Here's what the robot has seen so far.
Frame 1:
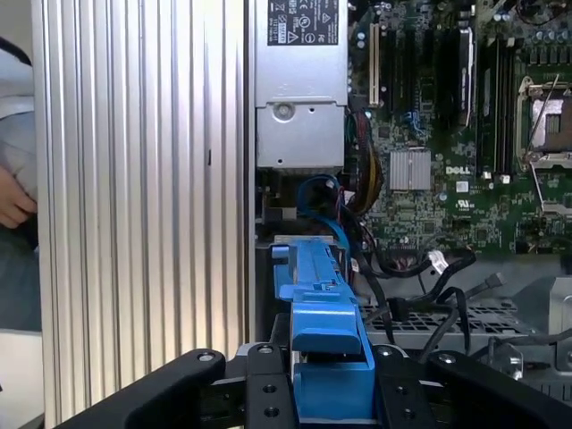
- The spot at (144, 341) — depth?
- Approximately 0.438 m
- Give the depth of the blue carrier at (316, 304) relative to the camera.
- Approximately 0.115 m
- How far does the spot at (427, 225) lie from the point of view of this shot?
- Approximately 0.392 m
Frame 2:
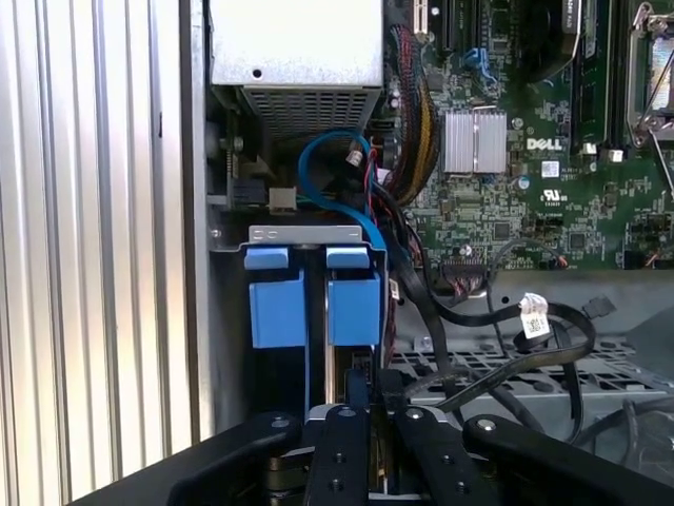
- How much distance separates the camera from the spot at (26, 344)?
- Approximately 0.313 m
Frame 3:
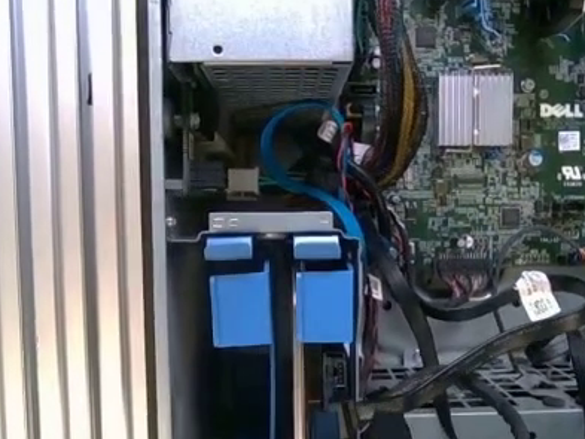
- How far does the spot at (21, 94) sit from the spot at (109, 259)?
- Approximately 0.112 m
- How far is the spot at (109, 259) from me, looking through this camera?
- Approximately 0.364 m
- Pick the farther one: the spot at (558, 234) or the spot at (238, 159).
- The spot at (558, 234)
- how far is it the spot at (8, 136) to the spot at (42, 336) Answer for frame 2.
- Approximately 0.150 m
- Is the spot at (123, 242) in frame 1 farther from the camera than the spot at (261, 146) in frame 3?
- Yep
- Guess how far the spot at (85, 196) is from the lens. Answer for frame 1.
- Approximately 0.432 m
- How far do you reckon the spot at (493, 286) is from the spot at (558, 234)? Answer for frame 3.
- Approximately 0.051 m
